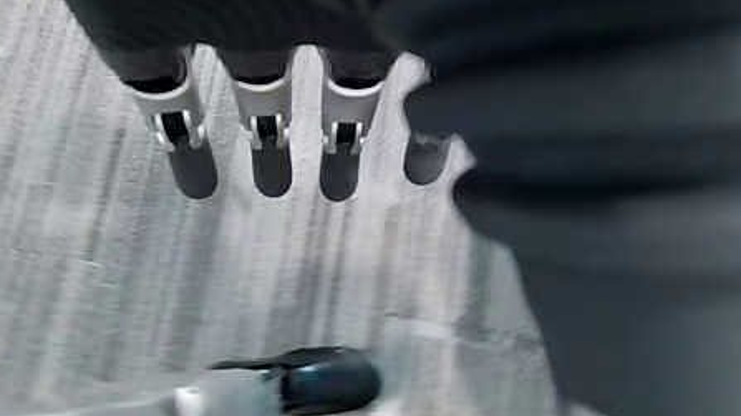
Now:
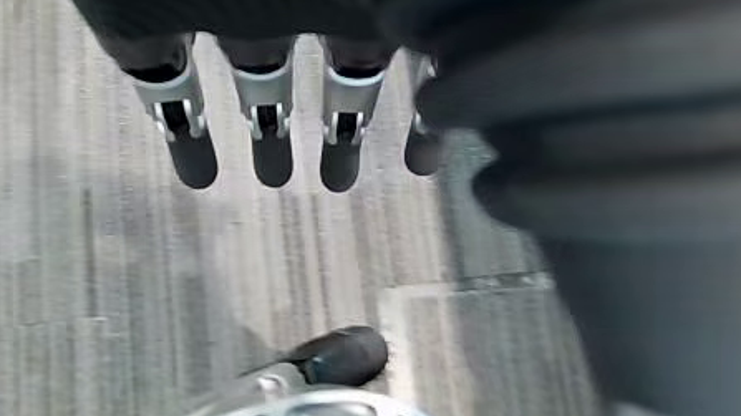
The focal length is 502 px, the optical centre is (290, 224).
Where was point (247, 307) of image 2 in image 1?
[249, 295]
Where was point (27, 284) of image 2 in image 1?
[31, 208]
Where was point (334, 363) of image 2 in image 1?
[322, 379]
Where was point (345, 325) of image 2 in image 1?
[343, 343]
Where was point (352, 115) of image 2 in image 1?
on the gripper
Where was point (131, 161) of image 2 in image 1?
hidden
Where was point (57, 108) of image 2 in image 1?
hidden
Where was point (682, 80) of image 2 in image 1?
on the gripper
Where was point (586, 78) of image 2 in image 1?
on the gripper
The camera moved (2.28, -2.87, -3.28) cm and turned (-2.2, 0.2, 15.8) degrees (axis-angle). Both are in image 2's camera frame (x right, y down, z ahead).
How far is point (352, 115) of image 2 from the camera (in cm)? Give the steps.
In image 1: it moves with the camera, so can't triangulate
Estimated depth: about 15.7 cm
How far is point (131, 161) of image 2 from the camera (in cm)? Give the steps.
In image 1: hidden, so can't triangulate
Estimated depth: about 58.9 cm
